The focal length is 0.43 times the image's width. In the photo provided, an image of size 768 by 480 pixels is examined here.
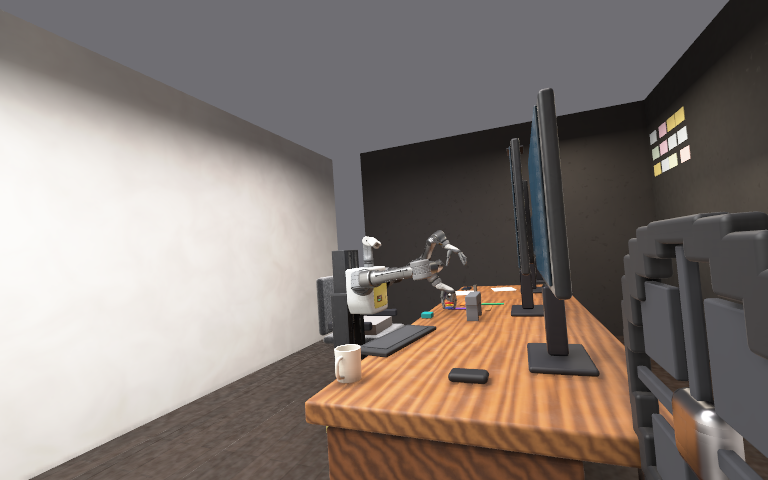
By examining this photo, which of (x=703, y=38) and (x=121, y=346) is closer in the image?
(x=121, y=346)

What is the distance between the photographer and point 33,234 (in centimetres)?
205.7

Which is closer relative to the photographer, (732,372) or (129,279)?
(732,372)

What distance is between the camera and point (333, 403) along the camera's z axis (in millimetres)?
890

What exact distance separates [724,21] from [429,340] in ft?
10.168

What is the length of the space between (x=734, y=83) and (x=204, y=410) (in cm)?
454.4

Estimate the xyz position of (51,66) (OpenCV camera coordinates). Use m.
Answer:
(-2.122, -1.107, 2.204)

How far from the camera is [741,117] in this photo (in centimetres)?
233.1

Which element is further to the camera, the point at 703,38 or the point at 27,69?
the point at 703,38

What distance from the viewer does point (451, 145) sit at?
4776 millimetres

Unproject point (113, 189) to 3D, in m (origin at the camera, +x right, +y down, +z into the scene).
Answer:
(-1.948, -0.364, 2.487)

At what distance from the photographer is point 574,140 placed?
4224 mm

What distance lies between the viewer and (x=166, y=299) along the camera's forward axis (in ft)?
9.153

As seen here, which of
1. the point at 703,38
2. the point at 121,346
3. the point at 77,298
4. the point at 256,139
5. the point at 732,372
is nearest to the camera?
the point at 732,372

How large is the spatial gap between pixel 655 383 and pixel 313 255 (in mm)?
4484

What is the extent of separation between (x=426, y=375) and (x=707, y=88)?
10.893 ft

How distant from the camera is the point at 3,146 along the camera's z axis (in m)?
1.966

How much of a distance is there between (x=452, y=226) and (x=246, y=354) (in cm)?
297.7

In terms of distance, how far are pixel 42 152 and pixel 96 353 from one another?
4.342 ft

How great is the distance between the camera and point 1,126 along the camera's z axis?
1.965 metres

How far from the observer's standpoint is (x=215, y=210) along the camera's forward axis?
3313 mm

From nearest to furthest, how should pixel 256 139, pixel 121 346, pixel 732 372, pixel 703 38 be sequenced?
pixel 732 372
pixel 121 346
pixel 703 38
pixel 256 139

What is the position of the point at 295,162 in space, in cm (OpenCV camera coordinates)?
(-117.7, -103.1, 459.3)
